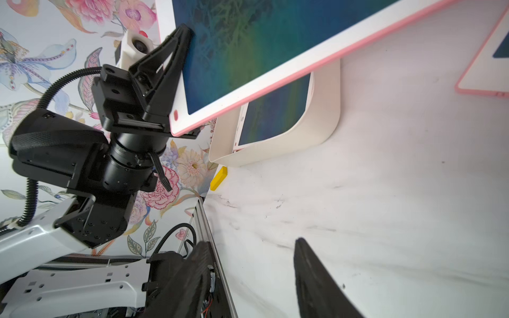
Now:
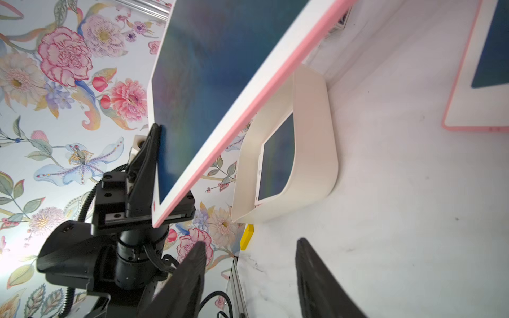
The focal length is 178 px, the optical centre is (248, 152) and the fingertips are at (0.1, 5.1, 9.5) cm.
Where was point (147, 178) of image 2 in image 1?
[171, 84]
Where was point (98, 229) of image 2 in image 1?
[112, 125]
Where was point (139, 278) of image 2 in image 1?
[130, 184]
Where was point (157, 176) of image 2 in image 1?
[183, 85]
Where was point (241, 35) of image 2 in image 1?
out of view
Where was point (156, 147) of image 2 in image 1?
[184, 52]
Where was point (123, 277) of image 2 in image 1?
[114, 180]
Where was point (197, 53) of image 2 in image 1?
out of view
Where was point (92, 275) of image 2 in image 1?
[79, 172]
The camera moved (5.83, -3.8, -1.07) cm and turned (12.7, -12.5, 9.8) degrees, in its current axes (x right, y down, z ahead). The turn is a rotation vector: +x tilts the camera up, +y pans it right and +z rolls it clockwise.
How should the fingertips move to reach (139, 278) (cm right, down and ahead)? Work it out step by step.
Match in image 1: (130, 184)
Lens distortion: small
Corrected for the turn = (130, 184) rotated by (-12.7, 12.5, -9.8) degrees = (183, 237)
Disparity in x = 183 - 139 = 44 px
Pixels from centre = 183 - 248 = -65 px
Depth = (focal length × move right - pixels from centre × move ahead) / disparity = (178 × 5.83 - (-65) × (-1.07)) / 44 = (1037.74 - 69.55) / 44 = 968.19 / 44 = 22.0 cm
Right of the camera ≈ -13.5 cm
Down from the camera ≈ 14.5 cm
From the fingertips = (right, down, depth) - fingertips = (-13.5, 14.5, 22.0) - (0.1, 5.1, 9.5) = (-13.6, 9.4, 12.5) cm
Would the fingertips close on that exact spot? no
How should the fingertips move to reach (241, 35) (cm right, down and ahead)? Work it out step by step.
Match in image 1: out of view, so can't triangulate
Estimated depth ≈ 8.8 cm
Right of the camera ≈ -0.4 cm
Down from the camera ≈ -5.4 cm
From the fingertips = (right, down, depth) - fingertips = (-0.4, -5.4, 8.8) - (0.1, 5.1, 9.5) = (-0.5, -10.5, -0.7) cm
Would the fingertips close on that exact spot? no
